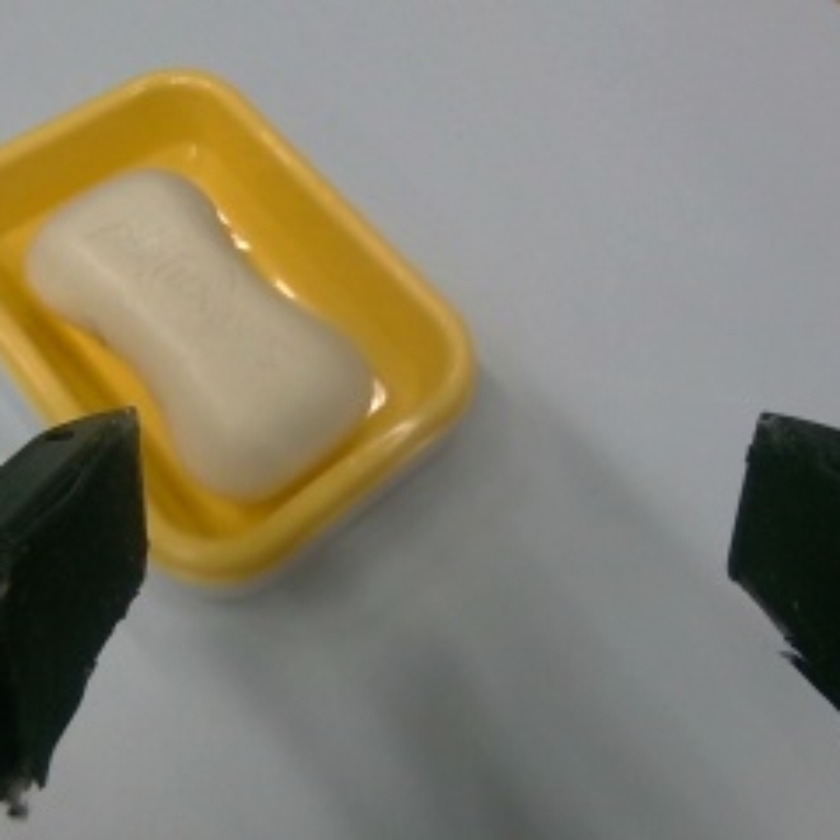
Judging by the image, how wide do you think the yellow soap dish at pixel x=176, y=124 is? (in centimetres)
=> Best guess: 9.3 cm.
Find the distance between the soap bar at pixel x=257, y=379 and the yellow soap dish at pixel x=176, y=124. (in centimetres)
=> Straight line: 9.3 cm.
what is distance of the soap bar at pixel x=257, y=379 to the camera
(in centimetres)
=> About 17.3 cm.
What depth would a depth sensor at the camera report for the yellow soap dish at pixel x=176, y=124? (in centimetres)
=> 21.9 cm, roughly.
